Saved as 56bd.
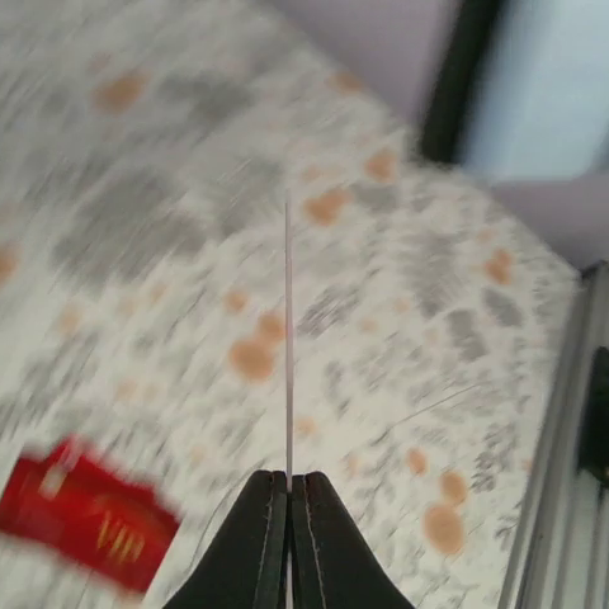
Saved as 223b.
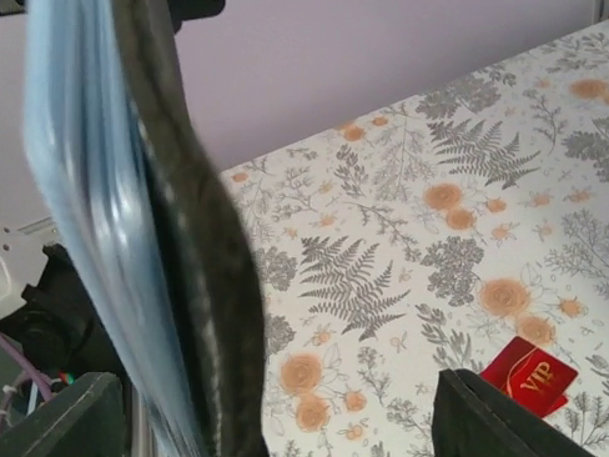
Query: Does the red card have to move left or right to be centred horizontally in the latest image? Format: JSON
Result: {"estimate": "left"}
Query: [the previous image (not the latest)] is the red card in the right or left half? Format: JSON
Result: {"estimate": "left"}
